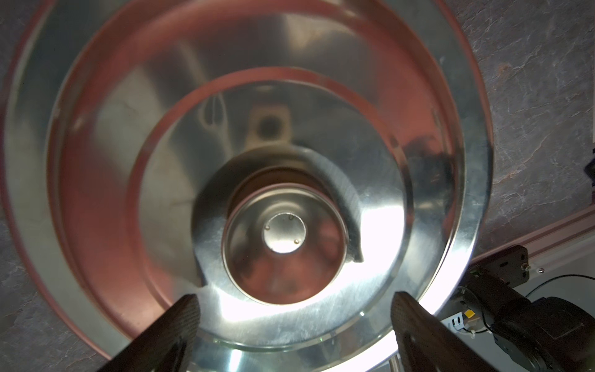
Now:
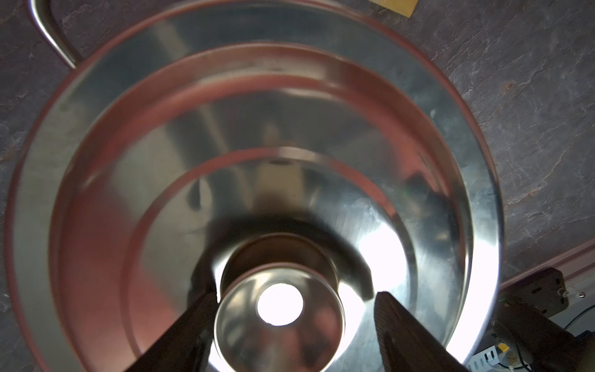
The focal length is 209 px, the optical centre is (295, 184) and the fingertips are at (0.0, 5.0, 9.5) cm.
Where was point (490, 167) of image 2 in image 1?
[487, 126]
